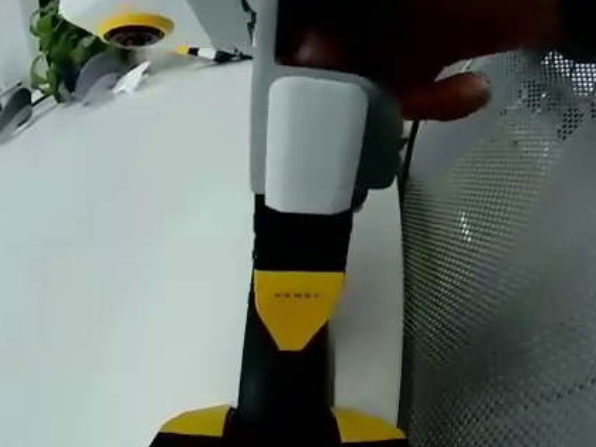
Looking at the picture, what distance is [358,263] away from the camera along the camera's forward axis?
17.5 cm

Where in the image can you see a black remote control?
(277, 393)

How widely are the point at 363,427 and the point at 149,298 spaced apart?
128 millimetres

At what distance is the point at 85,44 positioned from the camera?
0.393 meters

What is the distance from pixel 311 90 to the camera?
2.15 inches

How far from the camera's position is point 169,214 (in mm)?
196

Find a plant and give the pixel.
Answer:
[63, 37]

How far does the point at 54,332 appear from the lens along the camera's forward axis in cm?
12.6

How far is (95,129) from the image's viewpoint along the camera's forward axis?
0.321 m

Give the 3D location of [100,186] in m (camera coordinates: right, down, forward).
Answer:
(-0.175, -0.038, 0.225)

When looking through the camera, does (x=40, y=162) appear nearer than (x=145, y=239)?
No

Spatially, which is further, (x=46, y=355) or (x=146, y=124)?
(x=146, y=124)

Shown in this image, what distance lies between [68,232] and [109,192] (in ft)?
0.165

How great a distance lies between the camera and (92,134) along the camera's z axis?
12.29 inches

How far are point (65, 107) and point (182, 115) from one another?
0.357m

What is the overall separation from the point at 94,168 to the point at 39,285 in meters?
0.144

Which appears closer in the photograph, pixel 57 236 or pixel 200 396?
pixel 200 396

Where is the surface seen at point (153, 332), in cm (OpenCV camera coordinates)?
(-7.4, 5.5, 13.4)

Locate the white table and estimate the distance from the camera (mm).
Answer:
(70, 293), 146 mm

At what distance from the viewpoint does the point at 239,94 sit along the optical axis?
1.214 feet
